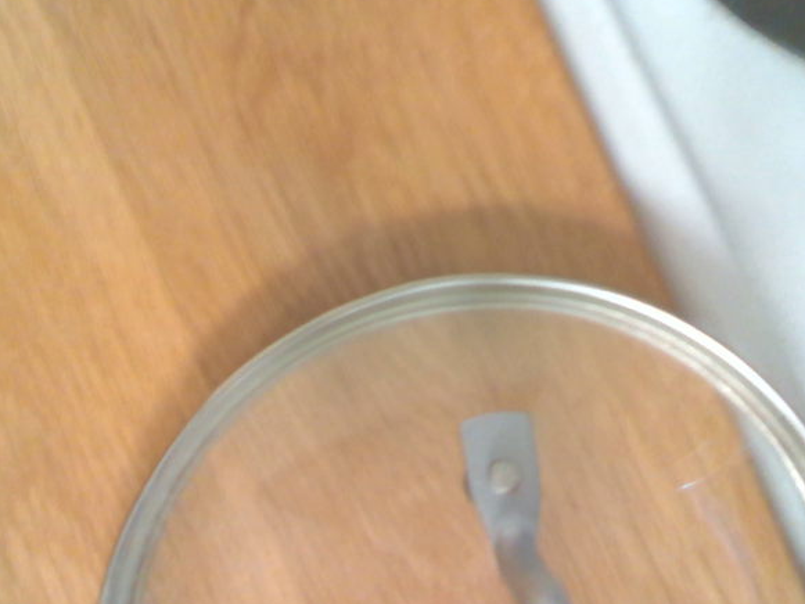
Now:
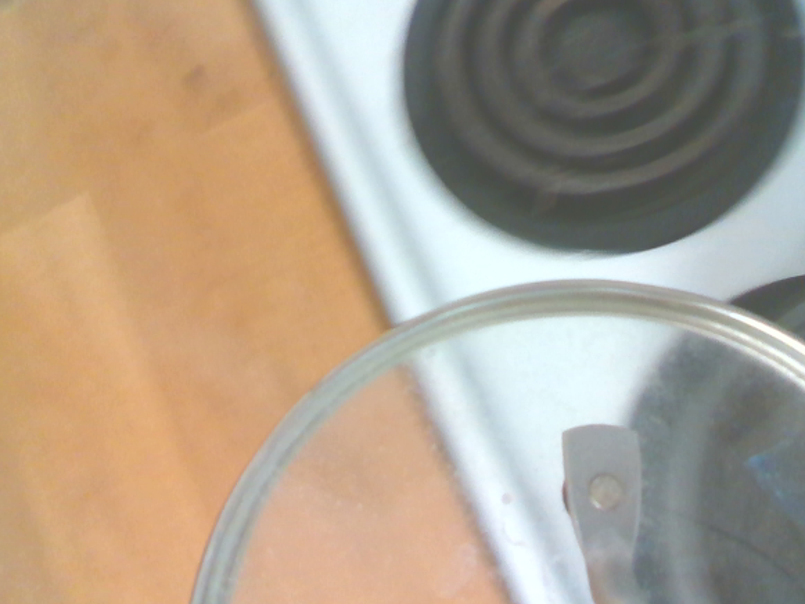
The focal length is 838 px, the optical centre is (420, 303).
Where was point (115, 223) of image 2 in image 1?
out of view
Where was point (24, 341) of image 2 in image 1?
out of view
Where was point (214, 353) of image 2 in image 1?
[282, 218]
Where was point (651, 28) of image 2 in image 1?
out of view
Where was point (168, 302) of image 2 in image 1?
[190, 109]
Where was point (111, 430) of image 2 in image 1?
[68, 353]
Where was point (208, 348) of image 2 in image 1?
[271, 206]
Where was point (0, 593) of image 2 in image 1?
out of view
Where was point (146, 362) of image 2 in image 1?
[143, 223]
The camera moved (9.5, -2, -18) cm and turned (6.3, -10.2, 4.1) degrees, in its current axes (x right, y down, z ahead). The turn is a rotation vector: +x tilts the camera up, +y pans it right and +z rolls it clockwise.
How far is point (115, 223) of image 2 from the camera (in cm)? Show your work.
Same point in image 1: out of view, so can't triangulate
Estimated depth ≈ 39.3 cm
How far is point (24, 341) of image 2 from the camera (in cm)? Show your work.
Same point in image 1: out of view, so can't triangulate
Estimated depth ≈ 38.7 cm
